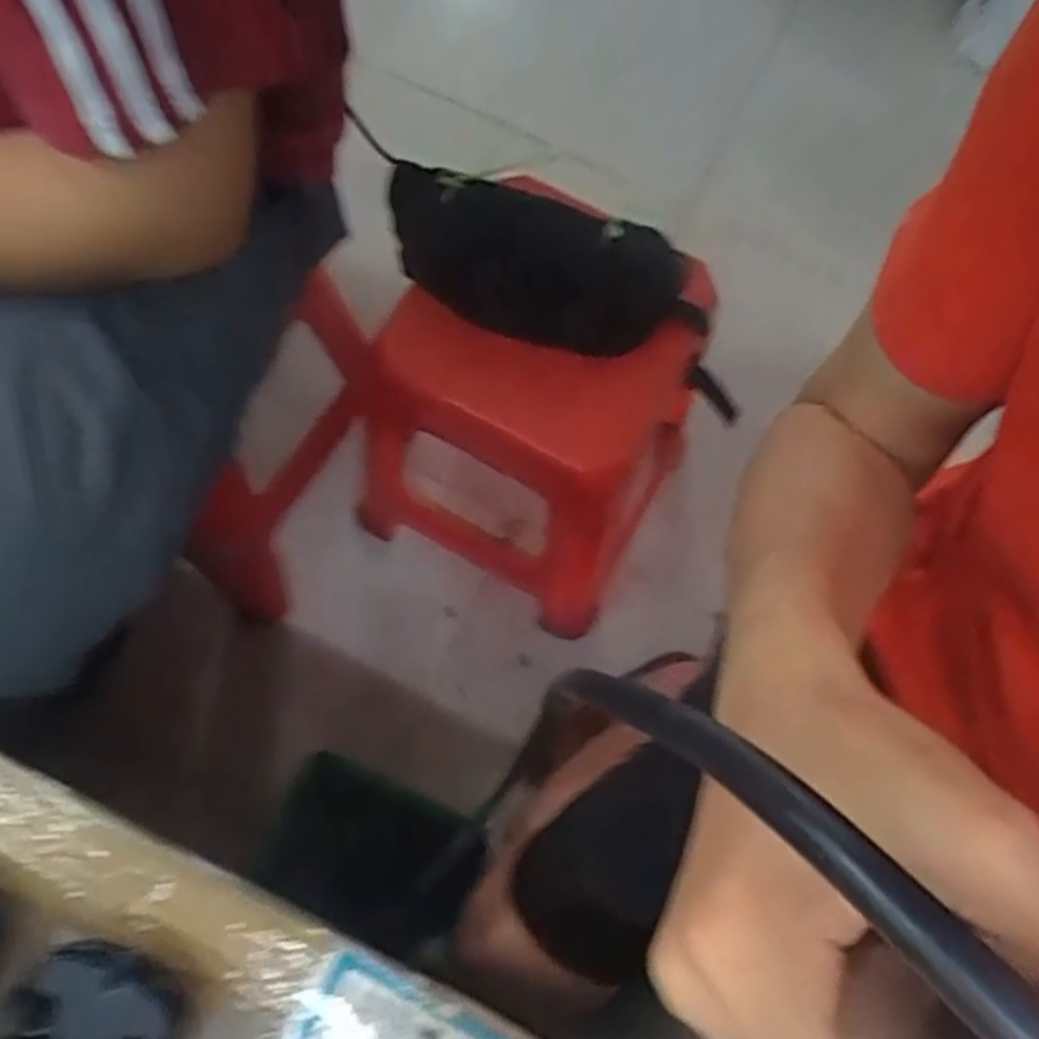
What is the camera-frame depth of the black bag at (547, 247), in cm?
73.5
